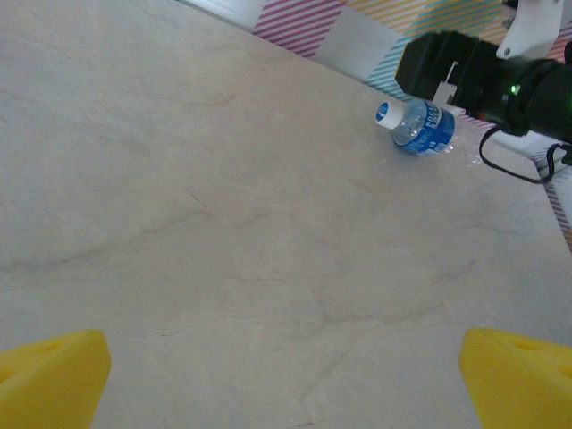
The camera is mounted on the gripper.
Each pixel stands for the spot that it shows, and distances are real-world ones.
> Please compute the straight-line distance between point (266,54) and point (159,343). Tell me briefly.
About 35.2 cm, straight-line.
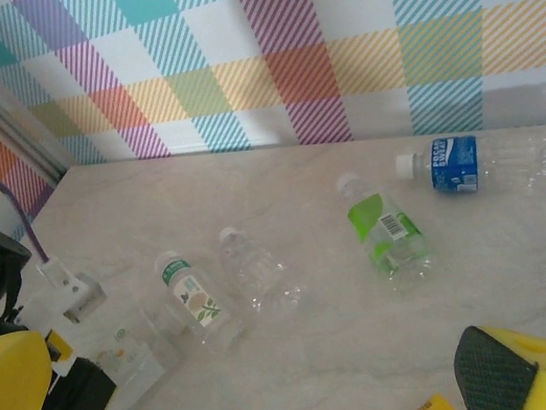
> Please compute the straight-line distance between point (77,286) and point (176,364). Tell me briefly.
About 16.8 cm, straight-line.
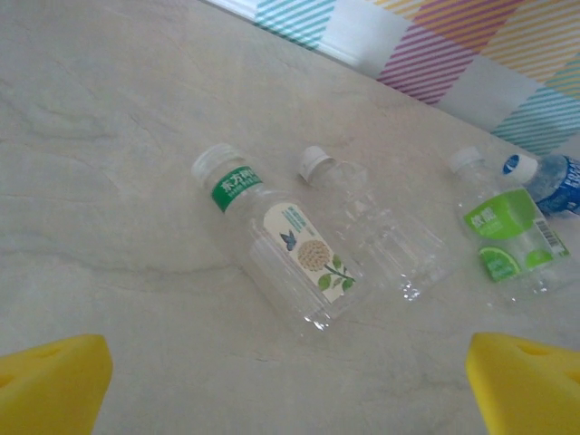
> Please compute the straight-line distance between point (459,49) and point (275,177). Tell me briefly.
About 27.3 cm, straight-line.
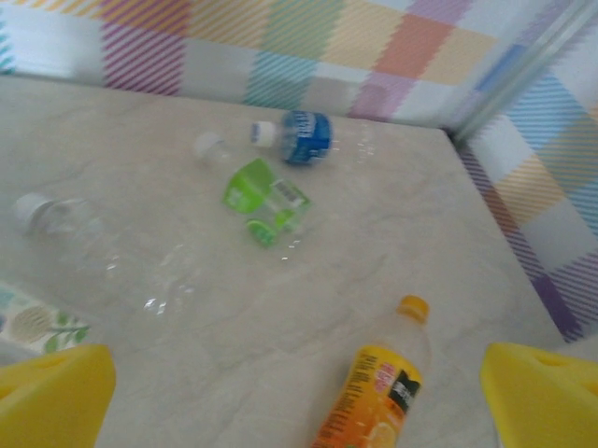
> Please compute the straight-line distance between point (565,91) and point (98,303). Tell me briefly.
About 67.7 cm, straight-line.
